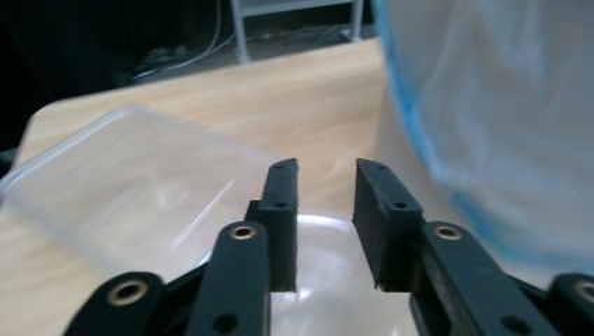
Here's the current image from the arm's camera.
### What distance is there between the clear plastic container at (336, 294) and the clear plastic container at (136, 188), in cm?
20.2

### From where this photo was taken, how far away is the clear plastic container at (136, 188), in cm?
28.1

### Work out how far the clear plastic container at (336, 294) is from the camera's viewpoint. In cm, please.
21.0

